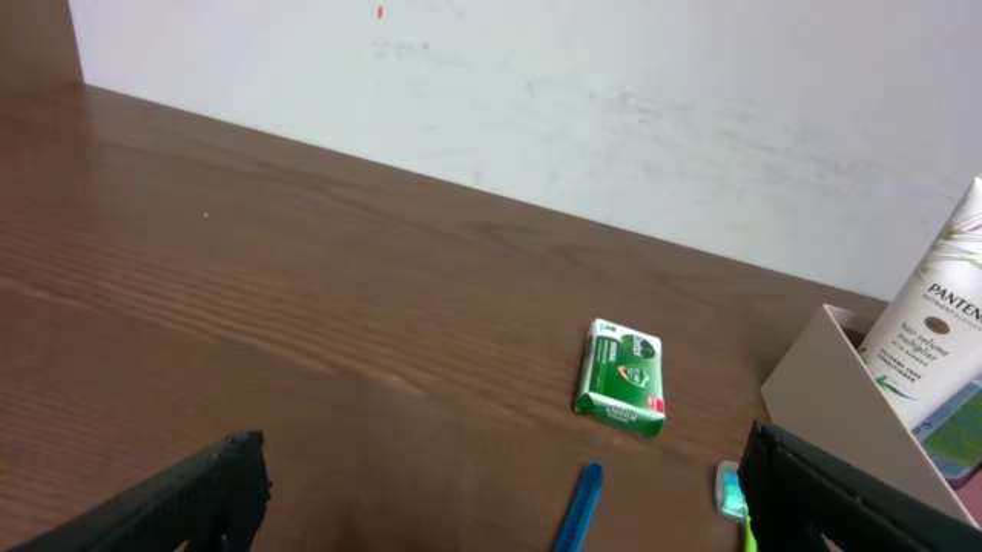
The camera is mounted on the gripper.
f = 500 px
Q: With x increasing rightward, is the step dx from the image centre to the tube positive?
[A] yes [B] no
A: A
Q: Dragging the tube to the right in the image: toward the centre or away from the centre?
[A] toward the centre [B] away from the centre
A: B
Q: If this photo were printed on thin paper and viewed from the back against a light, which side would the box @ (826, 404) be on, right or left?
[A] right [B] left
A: B
